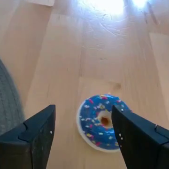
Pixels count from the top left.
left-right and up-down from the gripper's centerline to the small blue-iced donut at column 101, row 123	17 millimeters right / 15 millimeters down.
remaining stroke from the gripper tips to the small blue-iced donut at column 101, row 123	9 millimeters.
